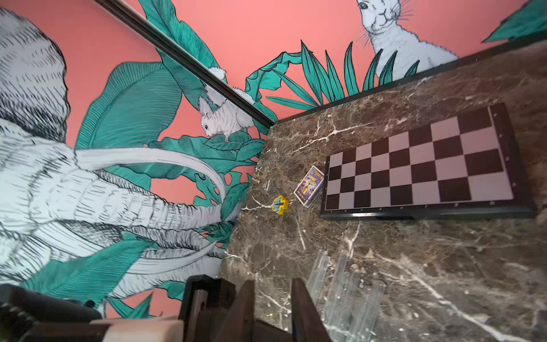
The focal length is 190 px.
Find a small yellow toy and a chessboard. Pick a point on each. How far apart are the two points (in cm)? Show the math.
Small yellow toy: at (280, 204), depth ~ 55.6 cm
Chessboard: at (445, 169), depth ~ 27.9 cm
Offset across the image ~ 24.4 cm
Depth offset = 55.6 - 27.9 = 27.7 cm
Straight-line distance = sqrt(offset across the image**2 + depth offset**2) = sqrt(24.4**2 + 27.7**2) = 36.9 cm
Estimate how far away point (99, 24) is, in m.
0.545
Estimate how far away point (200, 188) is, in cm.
71.1
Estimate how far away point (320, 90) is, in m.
0.582
